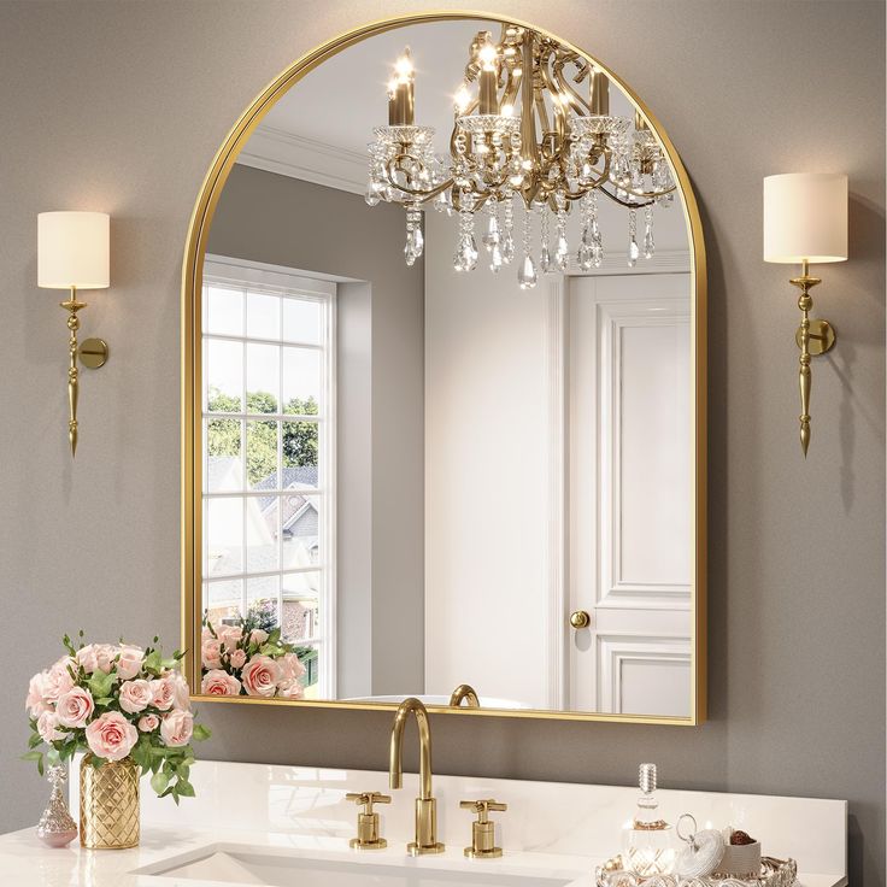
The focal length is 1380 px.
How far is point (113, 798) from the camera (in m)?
2.410
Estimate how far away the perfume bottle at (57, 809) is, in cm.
243.8
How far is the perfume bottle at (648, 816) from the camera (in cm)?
216.6
